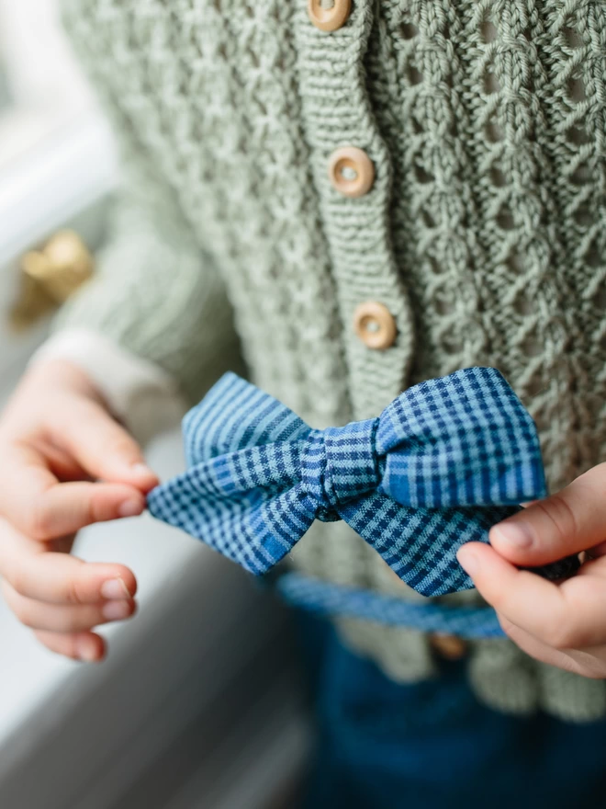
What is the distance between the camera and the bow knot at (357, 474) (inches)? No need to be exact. 10 in
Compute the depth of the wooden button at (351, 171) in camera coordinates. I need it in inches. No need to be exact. 12 in
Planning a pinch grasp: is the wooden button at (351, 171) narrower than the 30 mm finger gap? Yes
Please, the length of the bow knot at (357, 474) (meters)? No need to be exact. 0.10 m
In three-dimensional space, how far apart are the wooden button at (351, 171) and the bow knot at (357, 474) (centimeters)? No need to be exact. 9 cm
